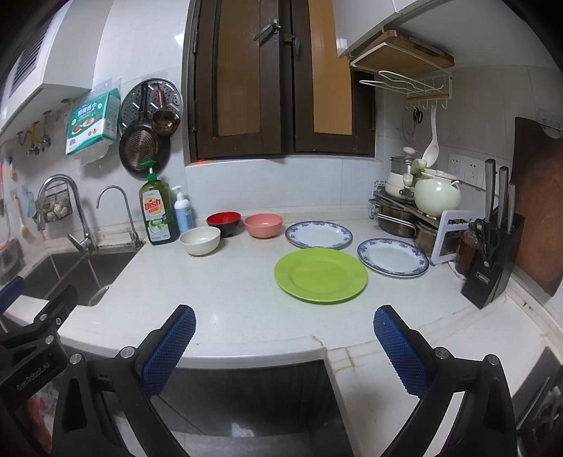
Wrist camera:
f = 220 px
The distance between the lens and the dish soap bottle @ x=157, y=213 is 616 mm.
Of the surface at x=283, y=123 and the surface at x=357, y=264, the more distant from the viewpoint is the surface at x=283, y=123.
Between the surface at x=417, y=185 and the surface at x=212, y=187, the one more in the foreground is the surface at x=417, y=185.
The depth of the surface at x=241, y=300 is 426 mm.
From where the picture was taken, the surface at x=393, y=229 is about 694 mm away.
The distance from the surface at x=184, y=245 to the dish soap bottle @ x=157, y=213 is 180 mm.
